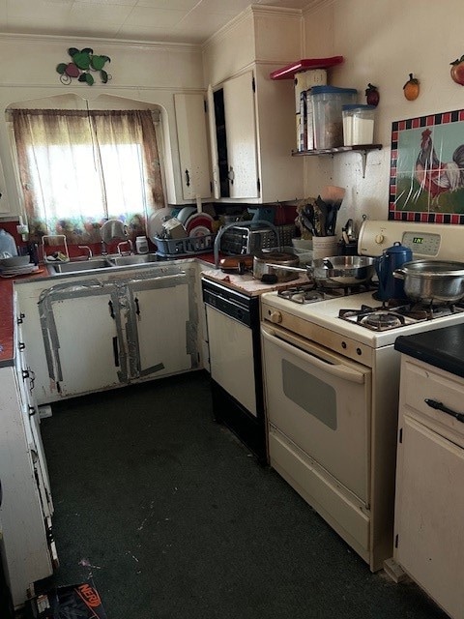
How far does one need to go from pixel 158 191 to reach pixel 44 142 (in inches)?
34.7

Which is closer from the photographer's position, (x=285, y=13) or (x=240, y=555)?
(x=240, y=555)

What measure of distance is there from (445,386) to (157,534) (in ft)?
4.44

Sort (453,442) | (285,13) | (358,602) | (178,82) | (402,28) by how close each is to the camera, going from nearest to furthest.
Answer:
(453,442) < (358,602) < (402,28) < (285,13) < (178,82)

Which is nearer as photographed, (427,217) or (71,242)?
(427,217)

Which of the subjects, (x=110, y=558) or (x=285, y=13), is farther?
(x=285, y=13)

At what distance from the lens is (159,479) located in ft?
7.61

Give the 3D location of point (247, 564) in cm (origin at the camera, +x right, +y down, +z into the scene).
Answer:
(6, 97, 177)

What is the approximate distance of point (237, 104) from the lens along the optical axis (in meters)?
3.02

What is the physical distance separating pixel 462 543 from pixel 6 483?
144cm

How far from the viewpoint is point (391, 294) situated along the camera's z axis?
181 centimetres

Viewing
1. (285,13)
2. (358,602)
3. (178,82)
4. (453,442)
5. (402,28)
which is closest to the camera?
(453,442)

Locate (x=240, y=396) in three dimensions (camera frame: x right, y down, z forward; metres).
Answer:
(0.04, 0.45, 2.43)

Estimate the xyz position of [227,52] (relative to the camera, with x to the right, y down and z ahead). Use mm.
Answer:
(-29, -1684, 3057)

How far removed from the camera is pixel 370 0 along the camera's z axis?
226 centimetres

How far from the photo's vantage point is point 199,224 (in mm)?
3469

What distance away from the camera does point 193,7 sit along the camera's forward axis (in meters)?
2.64

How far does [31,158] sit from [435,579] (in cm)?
338

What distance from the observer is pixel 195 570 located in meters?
1.77

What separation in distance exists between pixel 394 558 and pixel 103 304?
222 cm

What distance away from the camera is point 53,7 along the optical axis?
2.52 meters

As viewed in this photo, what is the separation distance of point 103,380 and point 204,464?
3.63ft

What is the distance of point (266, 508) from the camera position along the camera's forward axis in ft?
6.79
